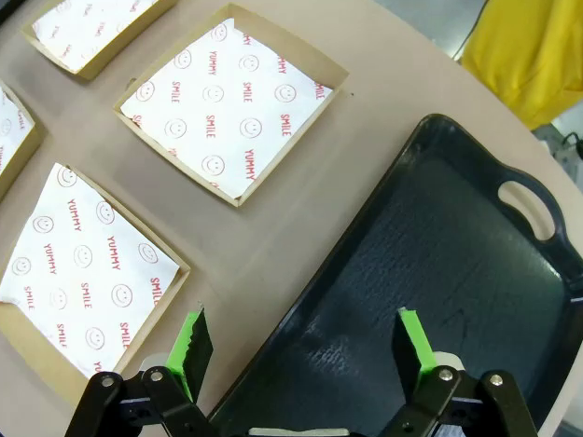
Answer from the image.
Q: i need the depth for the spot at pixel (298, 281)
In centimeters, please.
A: Roughly 25.1cm.
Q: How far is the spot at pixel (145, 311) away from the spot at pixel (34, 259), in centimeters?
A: About 10.4cm.
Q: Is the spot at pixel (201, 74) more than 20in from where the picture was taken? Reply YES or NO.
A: NO
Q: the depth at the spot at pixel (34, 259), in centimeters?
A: The spot at pixel (34, 259) sits about 21.3cm away.
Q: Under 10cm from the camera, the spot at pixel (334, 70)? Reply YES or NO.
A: NO
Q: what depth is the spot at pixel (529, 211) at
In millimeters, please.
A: 286mm or so.
